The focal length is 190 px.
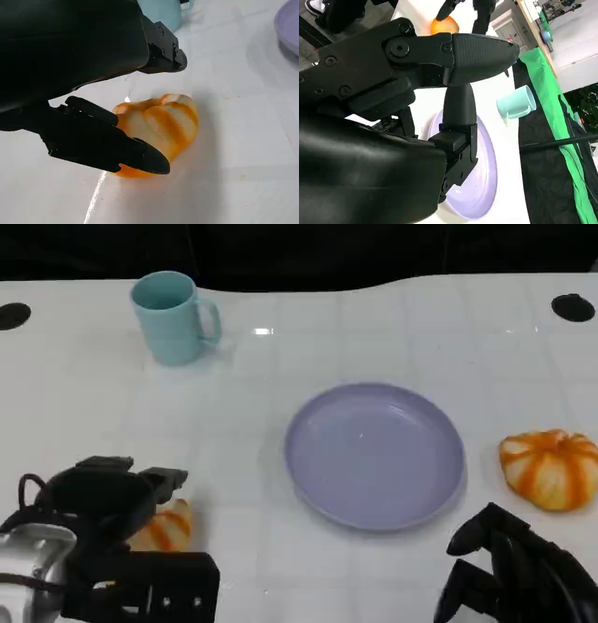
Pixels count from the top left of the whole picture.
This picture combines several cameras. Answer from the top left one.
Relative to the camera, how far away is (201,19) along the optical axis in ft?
1.256

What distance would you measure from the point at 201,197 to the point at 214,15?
35.6 centimetres

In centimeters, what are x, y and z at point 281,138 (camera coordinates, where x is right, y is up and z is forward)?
(11.3, -2.3, 15.8)

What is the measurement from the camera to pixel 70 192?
212mm

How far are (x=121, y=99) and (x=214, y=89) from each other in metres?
0.144

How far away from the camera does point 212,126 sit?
0.195 metres

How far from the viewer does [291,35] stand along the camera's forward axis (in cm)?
21.7

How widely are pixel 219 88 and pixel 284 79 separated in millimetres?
67

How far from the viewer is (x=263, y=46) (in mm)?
248

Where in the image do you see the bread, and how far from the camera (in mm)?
[161, 123], 165 mm

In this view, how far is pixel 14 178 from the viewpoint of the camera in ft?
0.886

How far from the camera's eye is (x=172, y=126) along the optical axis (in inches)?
6.58

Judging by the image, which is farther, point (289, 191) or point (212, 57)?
point (212, 57)

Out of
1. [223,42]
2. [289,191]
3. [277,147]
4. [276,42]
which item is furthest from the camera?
[223,42]

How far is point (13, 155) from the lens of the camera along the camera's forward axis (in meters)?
0.316

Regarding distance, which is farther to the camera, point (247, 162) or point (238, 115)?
point (238, 115)

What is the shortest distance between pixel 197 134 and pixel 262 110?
69 millimetres

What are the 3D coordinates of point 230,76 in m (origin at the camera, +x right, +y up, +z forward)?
(0.100, 0.046, 0.234)
